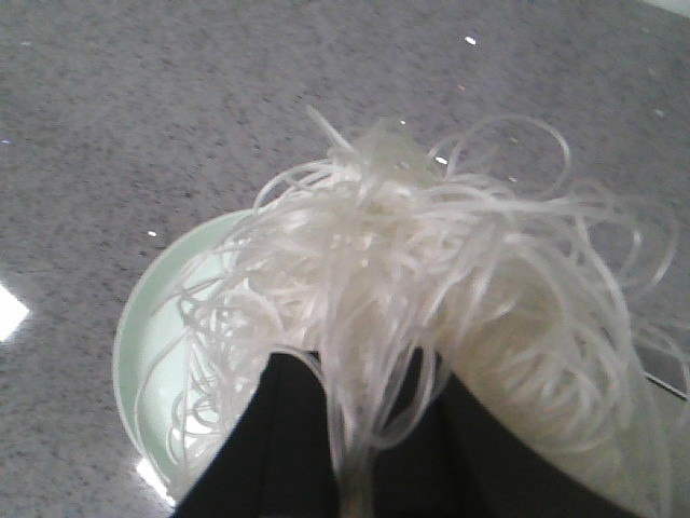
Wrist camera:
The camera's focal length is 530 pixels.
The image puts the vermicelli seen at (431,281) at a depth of 116 mm.
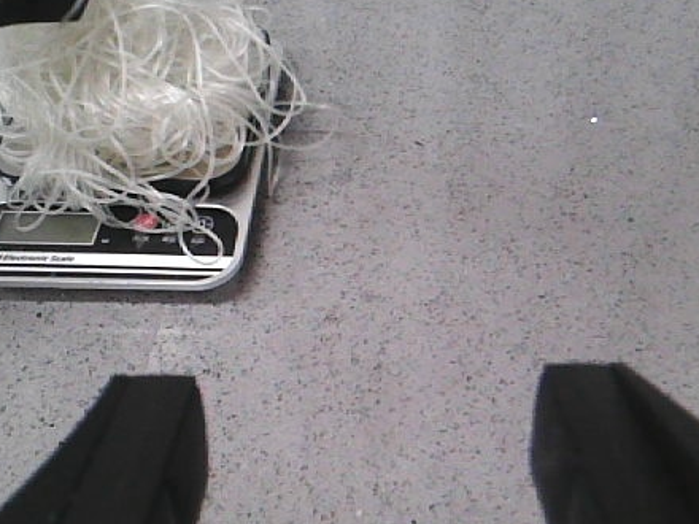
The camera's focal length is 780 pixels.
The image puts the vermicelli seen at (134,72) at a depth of 392 mm.
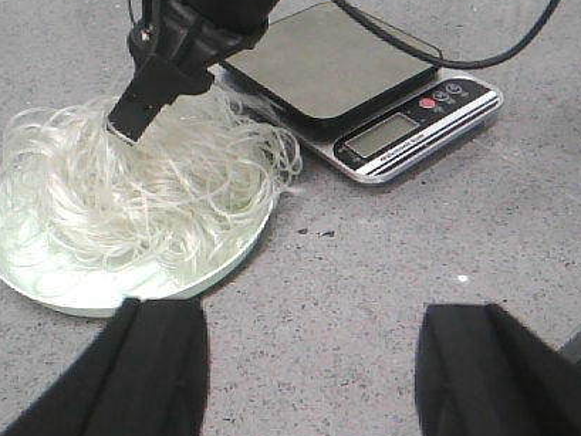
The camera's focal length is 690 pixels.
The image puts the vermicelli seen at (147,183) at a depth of 404 mm.
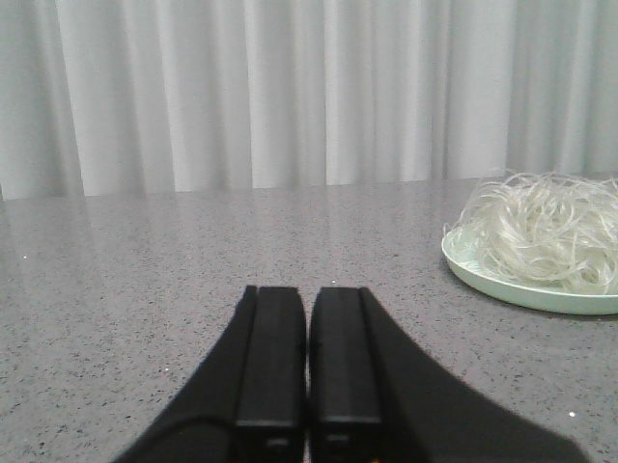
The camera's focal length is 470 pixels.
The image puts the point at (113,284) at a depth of 442 mm.
